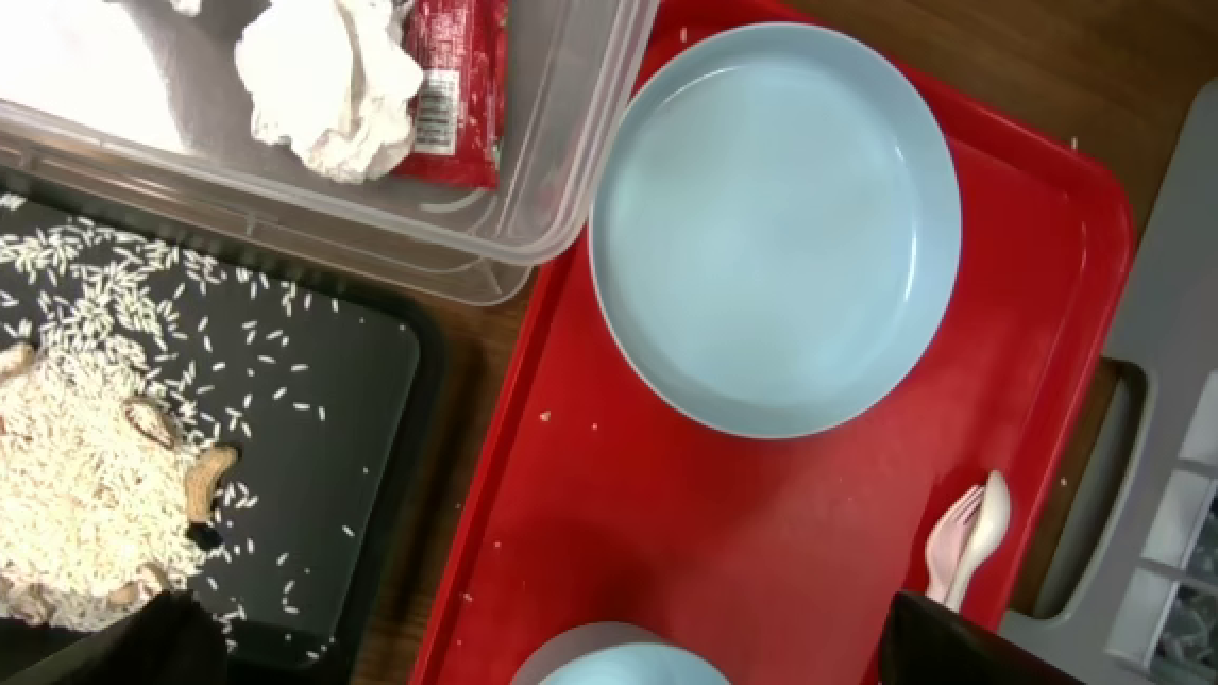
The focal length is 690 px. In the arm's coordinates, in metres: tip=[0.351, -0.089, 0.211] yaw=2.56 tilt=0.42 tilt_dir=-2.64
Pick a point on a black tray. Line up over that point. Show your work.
Black tray: at (330, 475)
Going straight down, the gripper lands at: (447, 417)
Offset right in the picture ≈ -0.051 m
Offset up in the picture ≈ -0.025 m
Picture right, in the arm's axes = (cos(yaw), sin(yaw)) = (cos(2.56), sin(2.56)) = (-0.836, 0.549)
Picture up, in the arm's axes = (-sin(yaw), cos(yaw)) = (-0.549, -0.836)
Move = offset right × picture right + offset up × picture up = -0.051 × (-0.836, 0.549) + (-0.025) × (-0.549, -0.836) = (0.056, -0.007) m
Target = tip + move = (0.351, -0.089) + (0.056, -0.007) = (0.407, -0.096) m
Distance to move = √(0.056² + (-0.007)²) = 0.056 m
Lined up to begin with (within 0.02 m)? 0.056 ≥ 0.02, so no
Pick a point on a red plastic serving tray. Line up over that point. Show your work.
Red plastic serving tray: at (728, 541)
Going straight down, the gripper lands at: (447, 417)
Offset right in the picture ≈ 0.139 m
Offset up in the picture ≈ -0.066 m
Picture right, in the arm's axes = (cos(yaw), sin(yaw)) = (cos(2.56), sin(2.56)) = (-0.836, 0.549)
Picture up, in the arm's axes = (-sin(yaw), cos(yaw)) = (-0.549, -0.836)
Move = offset right × picture right + offset up × picture up = 0.139 × (-0.836, 0.549) + (-0.066) × (-0.549, -0.836) = (-0.080, 0.131) m
Target = tip + move = (0.351, -0.089) + (-0.080, 0.131) = (0.271, 0.042) m
Distance to move = √((-0.080)² + 0.131²) = 0.153 m
Lined up to begin with (within 0.02 m)? 0.153 ≥ 0.02, so no
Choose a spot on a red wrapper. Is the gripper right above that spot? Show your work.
Red wrapper: at (453, 64)
Going straight down, the gripper lands at: (447, 417)
Offset right in the picture ≈ 0.001 m
Offset up in the picture ≈ 0.146 m
Picture right, in the arm's axes = (cos(yaw), sin(yaw)) = (cos(2.56), sin(2.56)) = (-0.836, 0.549)
Picture up, in the arm's axes = (-sin(yaw), cos(yaw)) = (-0.549, -0.836)
Move = offset right × picture right + offset up × picture up = 0.001 × (-0.836, 0.549) + 0.146 × (-0.549, -0.836) = (-0.081, -0.122) m
Target = tip + move = (0.351, -0.089) + (-0.081, -0.122) = (0.270, -0.211) m
Distance to move = √((-0.081)² + (-0.122)²) = 0.146 m
Lined up (within 0.02 m)? 0.146 ≥ 0.02, so no
